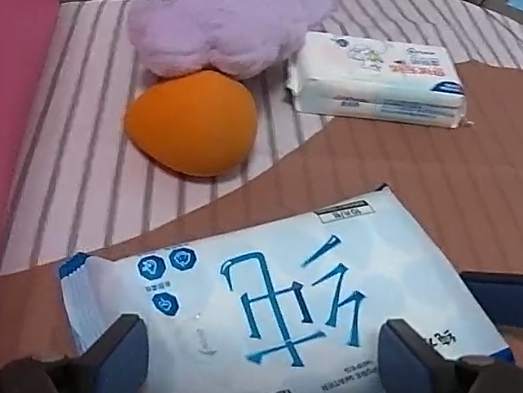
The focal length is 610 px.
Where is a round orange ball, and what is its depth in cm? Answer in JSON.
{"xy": [195, 125], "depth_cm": 21.9}
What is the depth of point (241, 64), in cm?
21.7
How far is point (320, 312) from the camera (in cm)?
16.6
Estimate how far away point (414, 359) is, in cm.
11.7
